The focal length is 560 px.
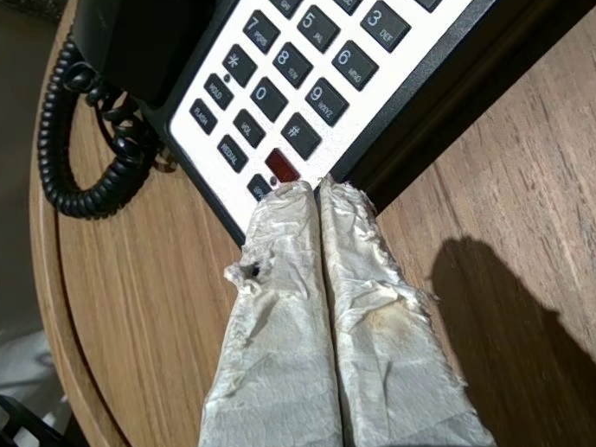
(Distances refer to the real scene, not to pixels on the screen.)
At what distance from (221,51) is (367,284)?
0.501ft

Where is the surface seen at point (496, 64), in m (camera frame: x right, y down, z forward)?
(0.064, -0.052, 0.185)

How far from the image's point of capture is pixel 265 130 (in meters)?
0.20

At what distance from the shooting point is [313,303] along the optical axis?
8.8 centimetres

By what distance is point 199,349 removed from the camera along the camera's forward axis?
262mm

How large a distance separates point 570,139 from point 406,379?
0.14 meters

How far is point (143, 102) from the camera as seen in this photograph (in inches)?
9.57

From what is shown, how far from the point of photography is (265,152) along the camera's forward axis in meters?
0.21

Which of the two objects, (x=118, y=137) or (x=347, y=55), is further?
(x=118, y=137)

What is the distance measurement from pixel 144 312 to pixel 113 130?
9.3 cm

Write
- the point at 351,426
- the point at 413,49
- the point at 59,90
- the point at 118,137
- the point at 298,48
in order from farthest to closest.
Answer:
the point at 59,90 > the point at 118,137 > the point at 298,48 > the point at 413,49 > the point at 351,426

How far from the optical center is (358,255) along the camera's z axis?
0.321 feet

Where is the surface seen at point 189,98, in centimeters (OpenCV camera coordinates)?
(-4.5, -5.2, 22.9)

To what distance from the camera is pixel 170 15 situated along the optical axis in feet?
0.69

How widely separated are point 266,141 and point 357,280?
121 mm

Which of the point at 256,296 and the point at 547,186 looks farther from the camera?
the point at 547,186

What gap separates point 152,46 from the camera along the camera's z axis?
218 mm
